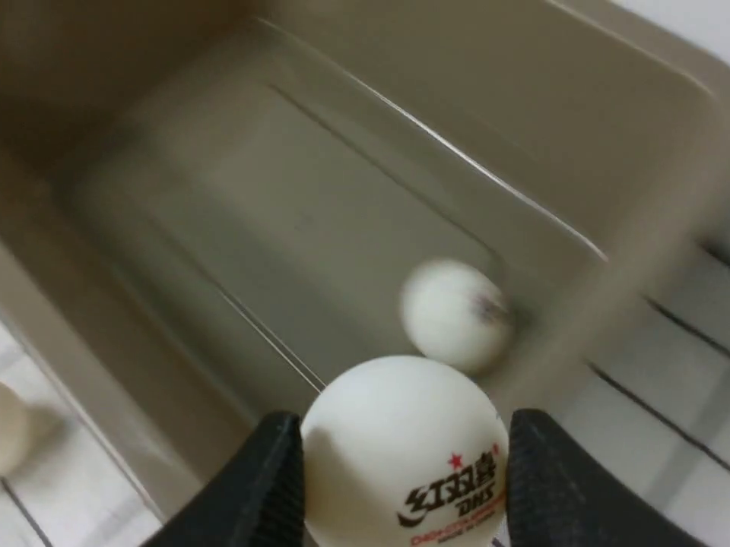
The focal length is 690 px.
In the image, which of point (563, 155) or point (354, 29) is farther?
point (354, 29)

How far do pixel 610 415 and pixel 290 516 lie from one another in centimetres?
19.7

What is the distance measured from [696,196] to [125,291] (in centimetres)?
23.9

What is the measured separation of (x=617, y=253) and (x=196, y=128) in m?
0.243

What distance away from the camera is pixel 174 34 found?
381 mm

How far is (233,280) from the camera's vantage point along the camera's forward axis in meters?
0.315

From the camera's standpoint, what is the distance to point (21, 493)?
27.8 cm

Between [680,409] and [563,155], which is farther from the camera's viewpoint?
[563,155]

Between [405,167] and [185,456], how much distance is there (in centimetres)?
19.4

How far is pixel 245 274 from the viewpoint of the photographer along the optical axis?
0.316 meters

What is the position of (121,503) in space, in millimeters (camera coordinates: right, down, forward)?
(-95, 90, 271)

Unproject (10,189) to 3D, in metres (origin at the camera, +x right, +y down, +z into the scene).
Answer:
(-0.168, -0.040, 0.335)

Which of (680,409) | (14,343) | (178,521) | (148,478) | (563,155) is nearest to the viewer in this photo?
(178,521)

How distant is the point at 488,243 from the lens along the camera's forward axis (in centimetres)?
31.0

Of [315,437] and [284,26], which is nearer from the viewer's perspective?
[315,437]

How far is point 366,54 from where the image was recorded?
0.358 m

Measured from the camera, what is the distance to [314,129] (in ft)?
1.174

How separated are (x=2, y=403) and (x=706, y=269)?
0.297 meters

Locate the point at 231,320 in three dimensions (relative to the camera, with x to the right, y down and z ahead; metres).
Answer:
(-0.059, 0.021, 0.304)

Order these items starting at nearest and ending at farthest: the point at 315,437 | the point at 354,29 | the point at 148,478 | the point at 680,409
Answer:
1. the point at 315,437
2. the point at 148,478
3. the point at 680,409
4. the point at 354,29

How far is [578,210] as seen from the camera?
0.984 ft

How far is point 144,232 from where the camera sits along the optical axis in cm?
33.5
